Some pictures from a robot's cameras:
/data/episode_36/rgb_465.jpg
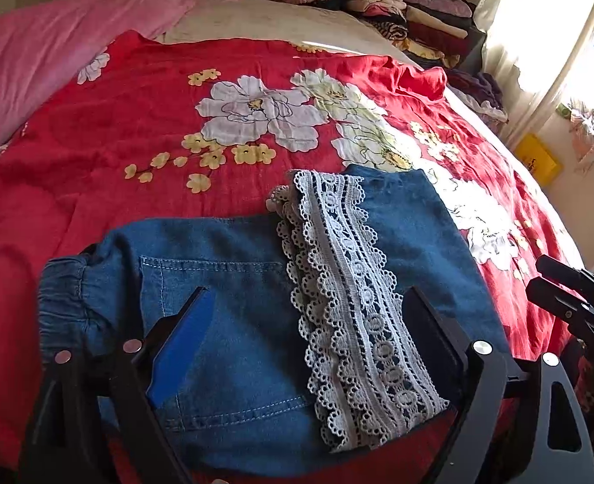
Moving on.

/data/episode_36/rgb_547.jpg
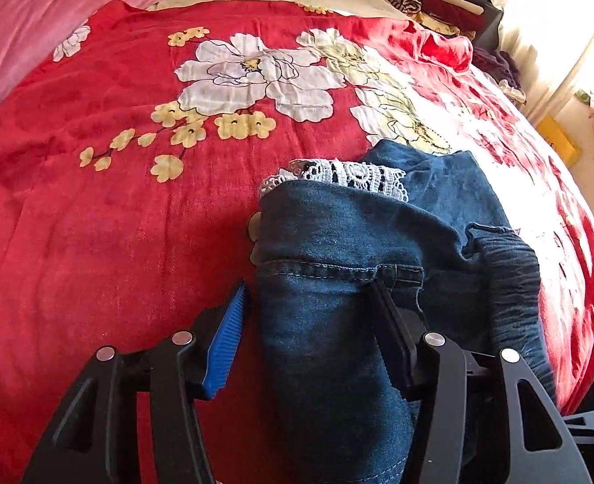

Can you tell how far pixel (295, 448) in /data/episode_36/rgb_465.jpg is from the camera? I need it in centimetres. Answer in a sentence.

Pixel (295, 448) in /data/episode_36/rgb_465.jpg is at a depth of 12.8 centimetres.

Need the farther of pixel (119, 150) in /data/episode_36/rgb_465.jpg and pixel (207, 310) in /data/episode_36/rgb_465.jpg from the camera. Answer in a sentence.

Between pixel (119, 150) in /data/episode_36/rgb_465.jpg and pixel (207, 310) in /data/episode_36/rgb_465.jpg, the one lying at greater depth is pixel (119, 150) in /data/episode_36/rgb_465.jpg.

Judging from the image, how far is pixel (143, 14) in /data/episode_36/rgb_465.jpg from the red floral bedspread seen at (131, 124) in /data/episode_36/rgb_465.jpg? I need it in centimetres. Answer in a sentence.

The segment joining pixel (143, 14) in /data/episode_36/rgb_465.jpg and the red floral bedspread seen at (131, 124) in /data/episode_36/rgb_465.jpg has a length of 51.9 centimetres.

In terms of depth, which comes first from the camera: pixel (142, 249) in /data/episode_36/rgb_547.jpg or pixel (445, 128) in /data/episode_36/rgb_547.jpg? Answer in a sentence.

Between pixel (142, 249) in /data/episode_36/rgb_547.jpg and pixel (445, 128) in /data/episode_36/rgb_547.jpg, the one that comes first in depth is pixel (142, 249) in /data/episode_36/rgb_547.jpg.

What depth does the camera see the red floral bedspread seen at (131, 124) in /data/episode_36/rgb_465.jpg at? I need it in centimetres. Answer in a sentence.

The distance from the camera to the red floral bedspread seen at (131, 124) in /data/episode_36/rgb_465.jpg is 24.8 centimetres.

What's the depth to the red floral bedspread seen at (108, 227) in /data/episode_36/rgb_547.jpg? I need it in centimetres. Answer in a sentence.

Seen from the camera, the red floral bedspread seen at (108, 227) in /data/episode_36/rgb_547.jpg lies at a depth of 13.2 centimetres.

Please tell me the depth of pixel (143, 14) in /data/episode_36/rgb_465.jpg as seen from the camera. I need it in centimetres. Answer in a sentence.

Looking through the camera, pixel (143, 14) in /data/episode_36/rgb_465.jpg is about 42.6 centimetres away.

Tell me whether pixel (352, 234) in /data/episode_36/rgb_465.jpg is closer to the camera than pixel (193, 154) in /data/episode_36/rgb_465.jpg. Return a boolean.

True

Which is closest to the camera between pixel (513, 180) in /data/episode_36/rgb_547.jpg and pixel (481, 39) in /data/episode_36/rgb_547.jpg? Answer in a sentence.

In the depth comparison of pixel (513, 180) in /data/episode_36/rgb_547.jpg and pixel (481, 39) in /data/episode_36/rgb_547.jpg, the closer one is pixel (513, 180) in /data/episode_36/rgb_547.jpg.

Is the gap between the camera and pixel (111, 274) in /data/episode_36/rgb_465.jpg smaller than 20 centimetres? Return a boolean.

True

